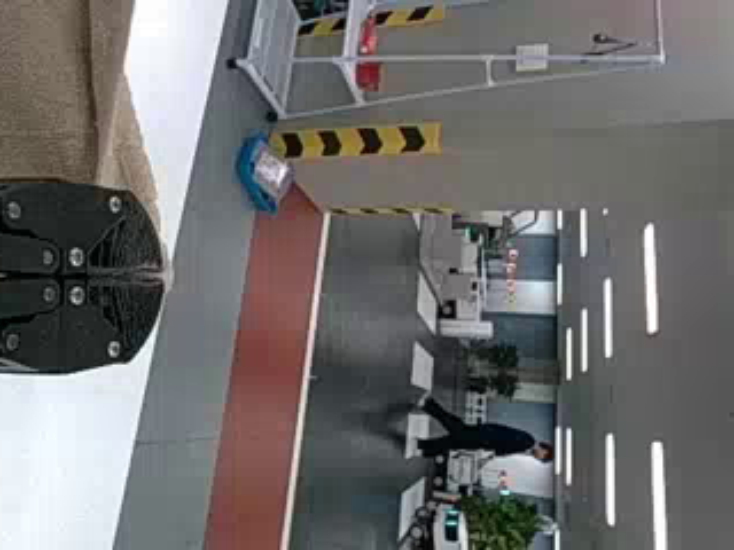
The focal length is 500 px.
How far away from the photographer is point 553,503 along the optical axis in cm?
1397.8

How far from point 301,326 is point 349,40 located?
5.238 ft

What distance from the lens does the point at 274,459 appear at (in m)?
2.617

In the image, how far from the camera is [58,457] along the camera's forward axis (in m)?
0.325

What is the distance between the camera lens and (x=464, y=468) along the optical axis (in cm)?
880.0

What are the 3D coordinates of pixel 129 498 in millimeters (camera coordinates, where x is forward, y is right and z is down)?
(1540, -764, 718)

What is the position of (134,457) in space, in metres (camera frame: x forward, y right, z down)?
(1.542, -0.749, 0.585)

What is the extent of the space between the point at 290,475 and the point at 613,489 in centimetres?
632.0

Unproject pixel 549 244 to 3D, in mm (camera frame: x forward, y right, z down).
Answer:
(14685, 5186, -897)

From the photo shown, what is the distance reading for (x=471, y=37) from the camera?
87.05 inches

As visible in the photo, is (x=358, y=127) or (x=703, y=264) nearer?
(x=358, y=127)

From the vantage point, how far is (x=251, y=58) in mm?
1992

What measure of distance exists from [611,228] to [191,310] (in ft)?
26.047

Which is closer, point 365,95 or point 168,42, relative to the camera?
point 168,42

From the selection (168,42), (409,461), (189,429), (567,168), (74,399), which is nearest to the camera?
(74,399)

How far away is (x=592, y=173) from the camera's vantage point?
228.8 centimetres

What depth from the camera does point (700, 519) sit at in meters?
4.318

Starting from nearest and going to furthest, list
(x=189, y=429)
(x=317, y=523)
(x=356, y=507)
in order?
1. (x=189, y=429)
2. (x=317, y=523)
3. (x=356, y=507)

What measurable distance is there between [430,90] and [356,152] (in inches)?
16.19

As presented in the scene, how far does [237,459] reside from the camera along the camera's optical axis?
2.258m

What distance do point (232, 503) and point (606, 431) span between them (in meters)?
7.456

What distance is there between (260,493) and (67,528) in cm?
238.0

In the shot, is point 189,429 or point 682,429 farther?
point 682,429
